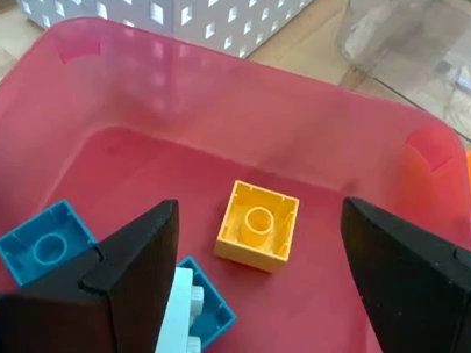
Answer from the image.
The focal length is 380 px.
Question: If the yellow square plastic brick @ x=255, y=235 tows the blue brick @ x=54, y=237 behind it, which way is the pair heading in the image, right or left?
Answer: right

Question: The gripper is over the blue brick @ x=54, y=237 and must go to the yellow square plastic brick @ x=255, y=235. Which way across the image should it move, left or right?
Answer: right

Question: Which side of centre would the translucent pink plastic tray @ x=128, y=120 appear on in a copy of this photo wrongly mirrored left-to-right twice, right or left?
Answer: left

